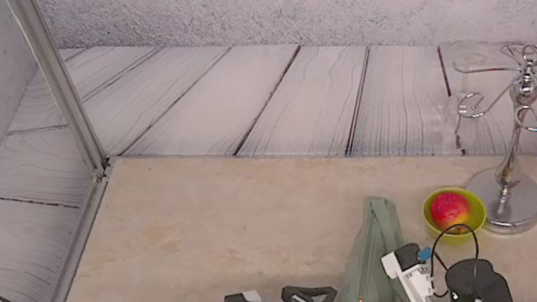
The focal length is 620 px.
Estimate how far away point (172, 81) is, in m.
1.140
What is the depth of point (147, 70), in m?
1.122
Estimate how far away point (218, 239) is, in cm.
111.2
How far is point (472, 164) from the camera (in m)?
1.235
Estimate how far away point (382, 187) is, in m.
1.194
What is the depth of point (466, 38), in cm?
106.5
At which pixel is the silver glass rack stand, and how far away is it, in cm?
(509, 200), 114.8 cm
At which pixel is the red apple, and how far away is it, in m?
(452, 212), 1.067 m
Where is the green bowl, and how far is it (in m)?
(454, 216), 1.066 m
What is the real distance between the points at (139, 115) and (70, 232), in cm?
26.0
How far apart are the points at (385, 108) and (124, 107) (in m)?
0.497
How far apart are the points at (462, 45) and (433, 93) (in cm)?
12.9
